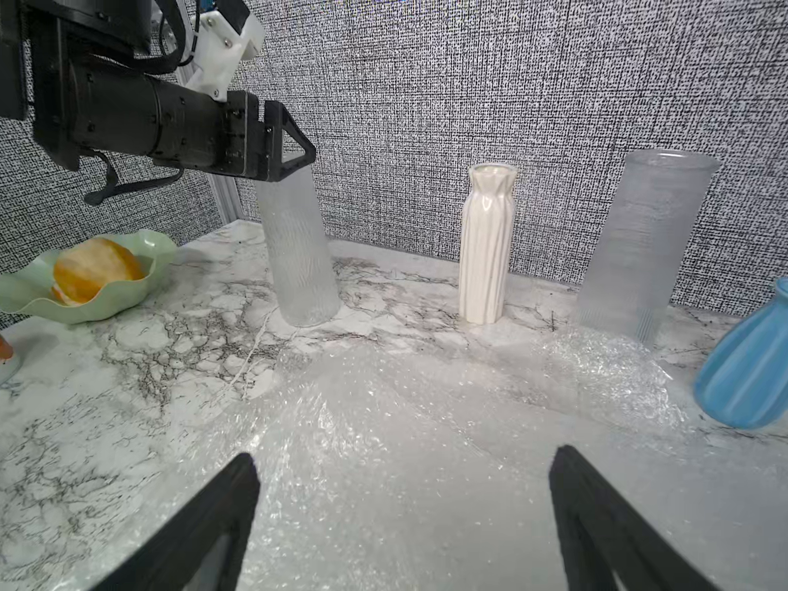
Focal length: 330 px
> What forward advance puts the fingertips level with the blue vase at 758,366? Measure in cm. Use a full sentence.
The remaining forward travel before the fingers are even with the blue vase at 758,366 is 15.7 centimeters.
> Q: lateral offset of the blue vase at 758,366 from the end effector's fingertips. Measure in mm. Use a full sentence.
Seen from the wrist camera, the blue vase at 758,366 is offset from the fingertips by 301 millimeters right.
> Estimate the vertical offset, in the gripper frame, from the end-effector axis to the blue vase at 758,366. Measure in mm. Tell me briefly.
Shift 89 millimeters down.
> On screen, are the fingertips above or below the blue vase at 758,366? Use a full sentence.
The fingertips appear below the blue vase at 758,366 in the image.
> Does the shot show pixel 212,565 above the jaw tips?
No.
